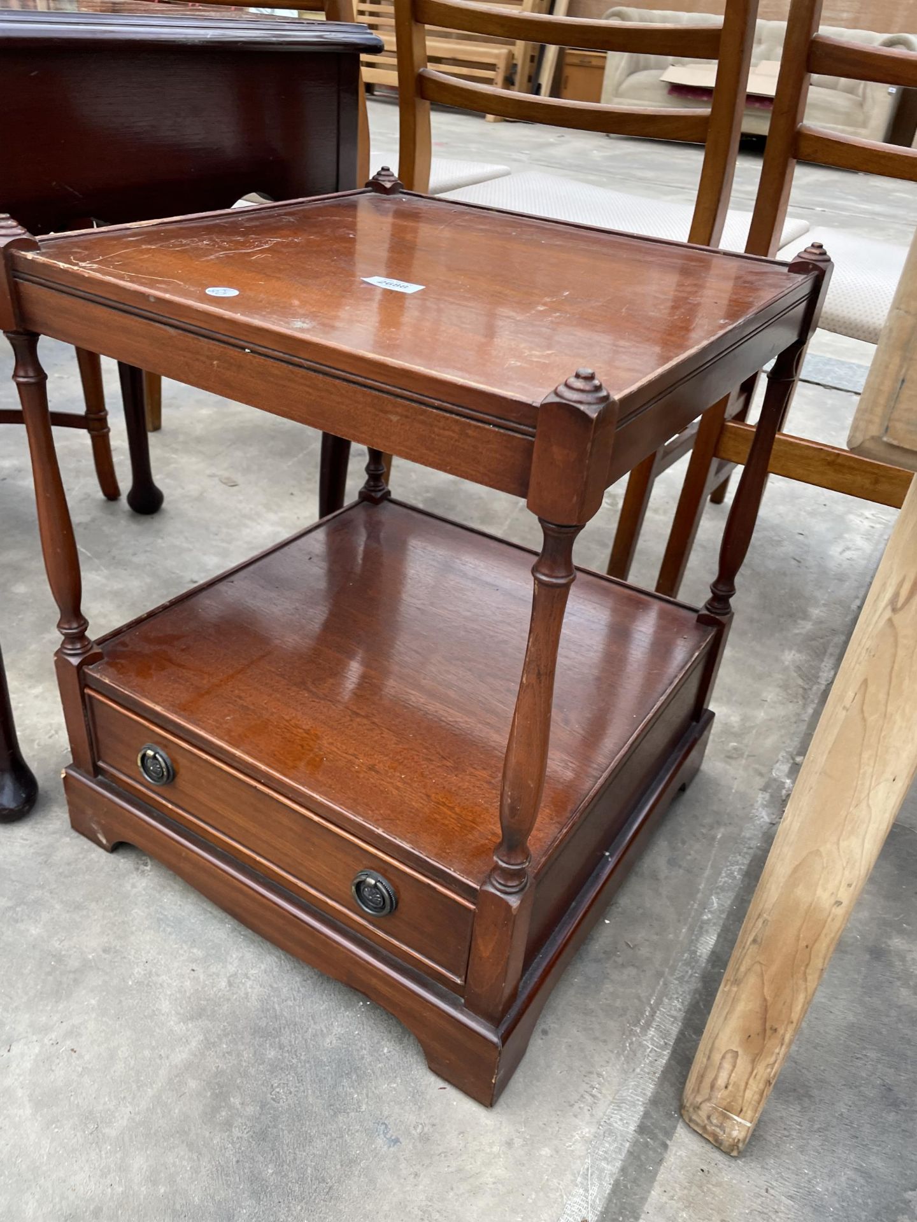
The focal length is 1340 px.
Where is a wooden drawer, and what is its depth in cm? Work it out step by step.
Position in the image: (284, 842)
Edges: (90, 714), (467, 956)
Size in the image = √((467 − 90)² + (956 − 714)²) = 448 px
Actual size ≈ 35.9 cm
Depth = focal length × actual size / size in the image = 1340 × 35.9 / 448 = 107.4 cm
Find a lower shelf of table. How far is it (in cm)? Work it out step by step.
Position in the image: (397, 722)
Edges: (88, 708), (700, 737)
Size in the image = √((700 − 88)² + (737 − 708)²) = 613 px
Actual size ≈ 52.0 cm
Depth = focal length × actual size / size in the image = 1340 × 52.0 / 613 = 113.7 cm
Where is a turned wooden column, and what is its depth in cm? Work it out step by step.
Position in the image: (528, 731)
Edges: (489, 1019), (587, 369)
Size in the image = √((587 − 489)² + (1019 − 369)²) = 657 px
Actual size ≈ 41.4 cm
Depth = focal length × actual size / size in the image = 1340 × 41.4 / 657 = 84.4 cm
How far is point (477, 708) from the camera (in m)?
1.137
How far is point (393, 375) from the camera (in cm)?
83.5
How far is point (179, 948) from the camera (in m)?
1.138
